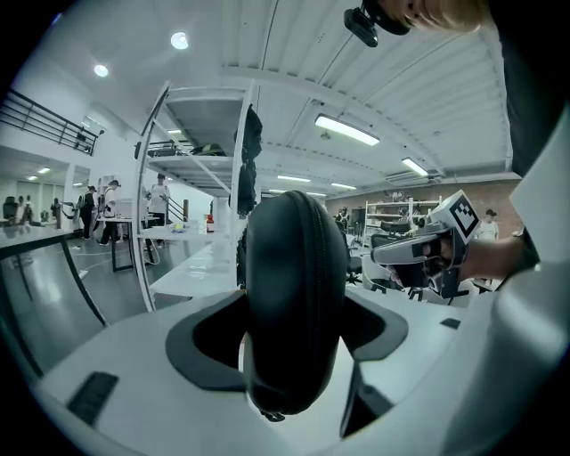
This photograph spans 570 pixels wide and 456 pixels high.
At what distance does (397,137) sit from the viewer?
6.260 feet

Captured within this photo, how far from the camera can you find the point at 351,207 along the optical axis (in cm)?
527.4

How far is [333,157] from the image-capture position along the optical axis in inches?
137.27

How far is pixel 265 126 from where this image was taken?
2.299m

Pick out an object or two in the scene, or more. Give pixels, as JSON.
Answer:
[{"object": "black zipped glasses case", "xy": [293, 303]}]

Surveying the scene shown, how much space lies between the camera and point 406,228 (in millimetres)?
1170

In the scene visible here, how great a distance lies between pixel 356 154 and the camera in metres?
3.074

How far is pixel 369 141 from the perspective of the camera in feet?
6.192

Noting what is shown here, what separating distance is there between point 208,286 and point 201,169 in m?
0.791

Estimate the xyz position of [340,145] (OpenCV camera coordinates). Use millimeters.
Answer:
(1277, -1868, 2787)

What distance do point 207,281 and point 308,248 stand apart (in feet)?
3.401

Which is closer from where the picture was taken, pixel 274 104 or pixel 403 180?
pixel 274 104

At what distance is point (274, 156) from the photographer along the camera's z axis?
3.585 metres

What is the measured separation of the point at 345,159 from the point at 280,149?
74.56 inches

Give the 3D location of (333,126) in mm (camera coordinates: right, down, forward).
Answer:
(699, -1458, 1686)

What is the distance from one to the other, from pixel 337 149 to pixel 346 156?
0.487 metres

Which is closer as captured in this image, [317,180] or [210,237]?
[210,237]

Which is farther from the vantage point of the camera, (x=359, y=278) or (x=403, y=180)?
(x=403, y=180)
